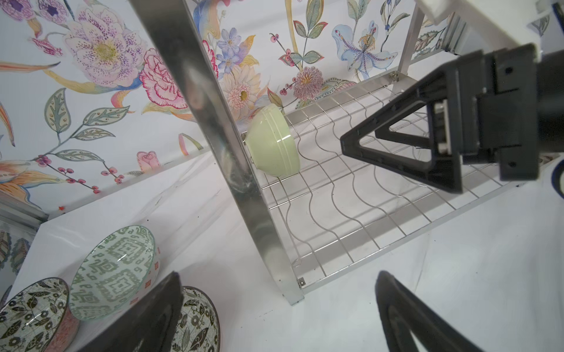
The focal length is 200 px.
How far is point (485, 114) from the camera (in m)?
0.107
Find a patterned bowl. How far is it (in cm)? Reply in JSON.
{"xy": [118, 270], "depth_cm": 31.9}
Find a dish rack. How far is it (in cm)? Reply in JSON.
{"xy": [326, 218], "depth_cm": 32.8}
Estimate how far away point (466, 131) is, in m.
0.101
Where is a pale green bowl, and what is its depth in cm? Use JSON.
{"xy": [269, 140], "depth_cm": 28.3}
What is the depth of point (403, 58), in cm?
40.4
